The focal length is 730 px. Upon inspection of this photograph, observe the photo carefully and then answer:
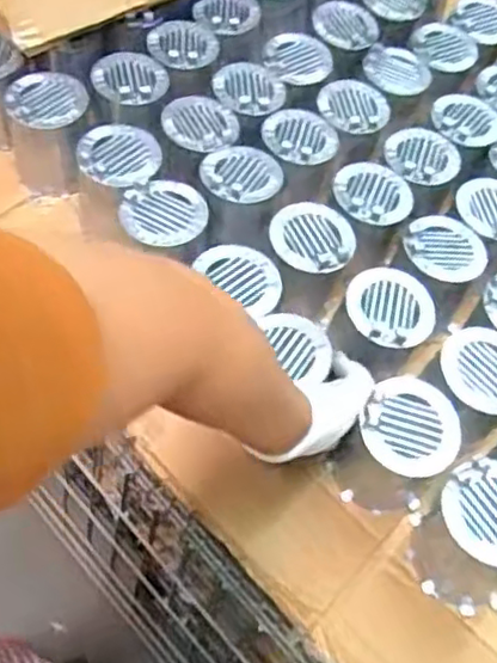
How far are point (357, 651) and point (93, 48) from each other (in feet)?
2.277

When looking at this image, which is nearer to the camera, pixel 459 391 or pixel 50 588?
pixel 459 391

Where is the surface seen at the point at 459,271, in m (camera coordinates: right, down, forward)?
(0.211, -0.060, 0.722)

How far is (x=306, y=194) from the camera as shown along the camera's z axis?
78.9cm

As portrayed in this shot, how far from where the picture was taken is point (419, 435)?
0.631 metres

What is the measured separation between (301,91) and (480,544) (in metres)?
0.545

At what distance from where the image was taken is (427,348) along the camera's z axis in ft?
2.560

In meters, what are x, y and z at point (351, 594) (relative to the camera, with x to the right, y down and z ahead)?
(0.092, 0.231, 0.664)

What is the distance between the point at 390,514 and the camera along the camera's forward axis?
2.334ft

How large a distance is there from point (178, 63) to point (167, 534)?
54.8 centimetres

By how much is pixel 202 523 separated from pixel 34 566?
592 millimetres

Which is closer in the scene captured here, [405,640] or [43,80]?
[405,640]

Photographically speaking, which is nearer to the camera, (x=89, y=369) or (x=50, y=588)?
(x=89, y=369)

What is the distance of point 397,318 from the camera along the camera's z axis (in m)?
0.698

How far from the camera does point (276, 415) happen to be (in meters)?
0.481

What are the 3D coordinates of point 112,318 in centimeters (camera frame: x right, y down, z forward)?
(-6.1, -0.6, 33.0)

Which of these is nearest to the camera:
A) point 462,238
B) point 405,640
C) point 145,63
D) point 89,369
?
point 89,369

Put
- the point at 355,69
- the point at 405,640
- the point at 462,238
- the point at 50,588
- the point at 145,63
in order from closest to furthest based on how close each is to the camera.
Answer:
the point at 405,640 < the point at 462,238 < the point at 145,63 < the point at 355,69 < the point at 50,588

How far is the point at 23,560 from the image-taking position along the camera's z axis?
1.162 metres

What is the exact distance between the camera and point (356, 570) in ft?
2.260

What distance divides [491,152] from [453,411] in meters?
0.335

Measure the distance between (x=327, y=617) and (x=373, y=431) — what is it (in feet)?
0.549

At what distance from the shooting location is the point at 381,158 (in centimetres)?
80.9
